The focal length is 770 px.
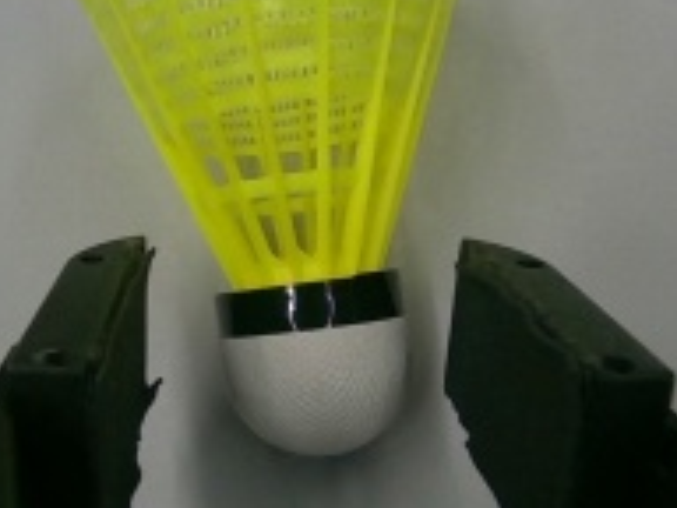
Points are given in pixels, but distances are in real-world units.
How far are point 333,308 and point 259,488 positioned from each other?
3.6 cm

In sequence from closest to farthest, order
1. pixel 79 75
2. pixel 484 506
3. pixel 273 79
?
pixel 273 79
pixel 484 506
pixel 79 75

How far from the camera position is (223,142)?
0.096 m

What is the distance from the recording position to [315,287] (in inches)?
3.83

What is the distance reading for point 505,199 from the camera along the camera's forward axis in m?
0.132

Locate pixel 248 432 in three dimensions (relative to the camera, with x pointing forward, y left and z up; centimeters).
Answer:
(11.9, 1.4, -2.8)

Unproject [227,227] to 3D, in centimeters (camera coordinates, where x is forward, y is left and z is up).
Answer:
(9.9, 1.5, 0.3)

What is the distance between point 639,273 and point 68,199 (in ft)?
0.311

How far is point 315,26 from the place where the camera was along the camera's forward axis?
0.297 ft

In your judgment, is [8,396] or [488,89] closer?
[8,396]

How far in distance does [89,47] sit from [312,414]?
8.4 centimetres

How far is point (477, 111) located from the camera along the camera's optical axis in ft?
0.448

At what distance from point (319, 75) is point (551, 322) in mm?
39

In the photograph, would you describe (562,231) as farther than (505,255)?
Yes

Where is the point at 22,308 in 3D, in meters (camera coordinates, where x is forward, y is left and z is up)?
(0.124, 0.053, -0.009)

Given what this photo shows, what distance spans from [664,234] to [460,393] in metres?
0.053

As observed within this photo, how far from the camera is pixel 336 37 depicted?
0.092 m

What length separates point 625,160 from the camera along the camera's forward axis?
0.440 feet

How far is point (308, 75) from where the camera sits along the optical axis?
0.092 metres

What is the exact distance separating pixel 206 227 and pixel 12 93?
0.062 m

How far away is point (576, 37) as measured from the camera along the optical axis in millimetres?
141

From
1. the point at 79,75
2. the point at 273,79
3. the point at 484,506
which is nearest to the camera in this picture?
the point at 273,79

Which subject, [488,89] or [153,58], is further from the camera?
[488,89]
